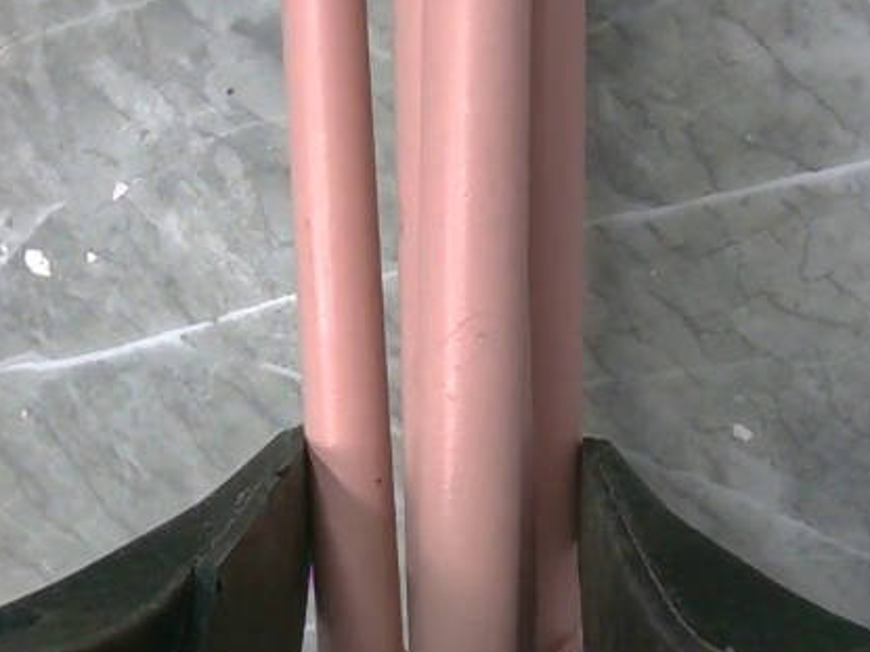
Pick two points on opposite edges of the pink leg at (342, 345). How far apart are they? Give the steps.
True size ≈ 1.1 cm
Endpoints: (302, 348), (382, 343)
Size in pixels = √((382 − 302)² + (348 − 343)²) = 80 px
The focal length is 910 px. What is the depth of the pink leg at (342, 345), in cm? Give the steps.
Depth = focal length × true size / size in pixels = 910 × 1.1 / 80 = 12.5 cm
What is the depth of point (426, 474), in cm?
11.7
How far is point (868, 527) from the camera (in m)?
0.18
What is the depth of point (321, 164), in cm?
12.6
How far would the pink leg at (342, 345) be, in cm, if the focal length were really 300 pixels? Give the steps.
Depth = focal length × true size / size in pixels = 300 × 1.1 / 80 = 4.1 cm
